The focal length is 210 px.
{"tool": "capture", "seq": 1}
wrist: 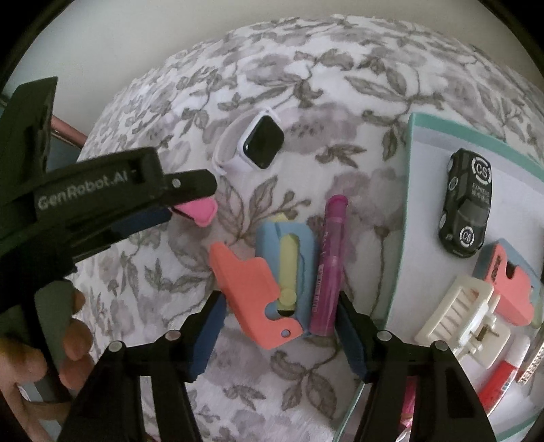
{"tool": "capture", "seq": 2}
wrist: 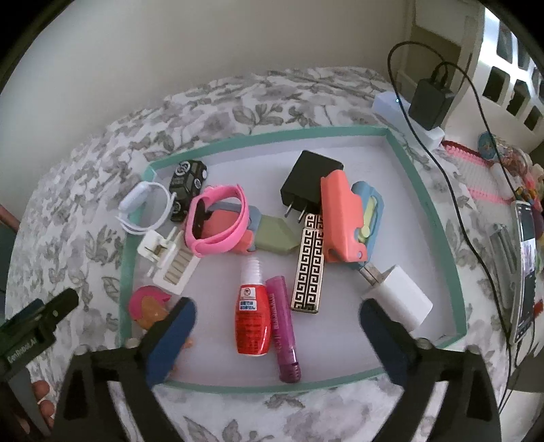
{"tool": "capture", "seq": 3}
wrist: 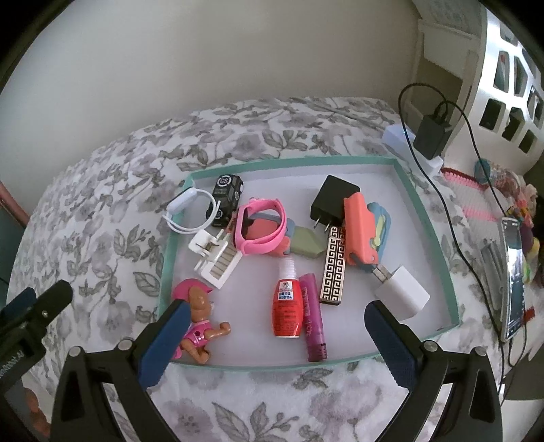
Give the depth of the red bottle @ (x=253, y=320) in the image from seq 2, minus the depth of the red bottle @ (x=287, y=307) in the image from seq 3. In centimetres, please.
-3.4
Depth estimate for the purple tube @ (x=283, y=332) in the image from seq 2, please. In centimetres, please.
13.8
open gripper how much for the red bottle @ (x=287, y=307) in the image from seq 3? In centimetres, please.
2.5
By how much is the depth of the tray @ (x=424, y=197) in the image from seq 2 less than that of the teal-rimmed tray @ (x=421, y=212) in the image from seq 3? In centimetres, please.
4.5
